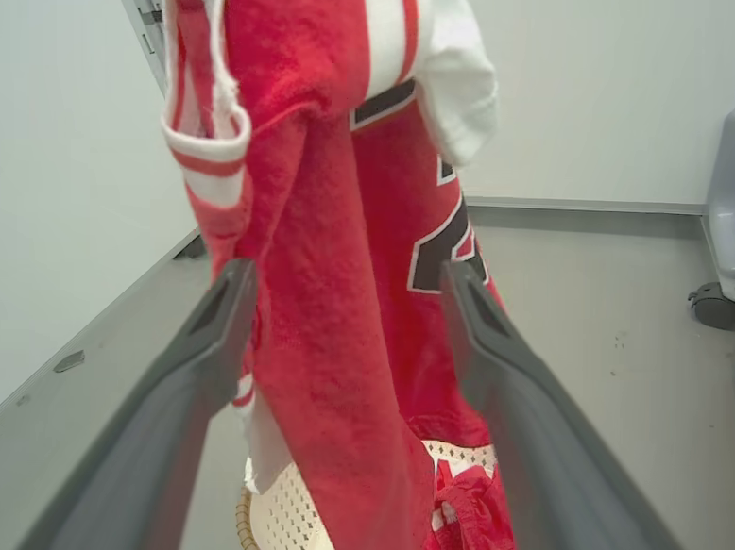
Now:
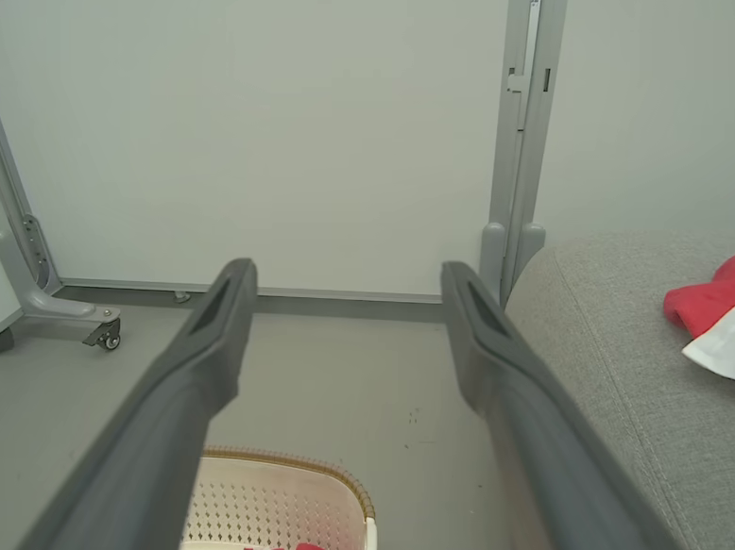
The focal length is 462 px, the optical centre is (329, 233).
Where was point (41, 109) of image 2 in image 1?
hidden
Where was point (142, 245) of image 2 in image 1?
hidden
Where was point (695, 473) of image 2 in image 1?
out of view
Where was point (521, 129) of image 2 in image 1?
out of view
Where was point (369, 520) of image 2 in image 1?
hidden
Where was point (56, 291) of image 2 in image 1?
hidden
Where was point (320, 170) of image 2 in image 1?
[508, 56]
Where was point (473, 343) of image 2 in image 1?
on the gripper
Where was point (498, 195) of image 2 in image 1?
out of view
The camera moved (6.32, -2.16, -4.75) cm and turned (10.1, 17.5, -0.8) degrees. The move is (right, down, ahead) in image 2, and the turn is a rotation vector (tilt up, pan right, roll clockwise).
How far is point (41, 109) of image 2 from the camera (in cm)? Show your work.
Match in image 1: hidden, so can't triangulate
Depth ≈ 89.9 cm
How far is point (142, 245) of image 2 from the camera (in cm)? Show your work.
Match in image 1: hidden, so can't triangulate
Depth ≈ 99.7 cm
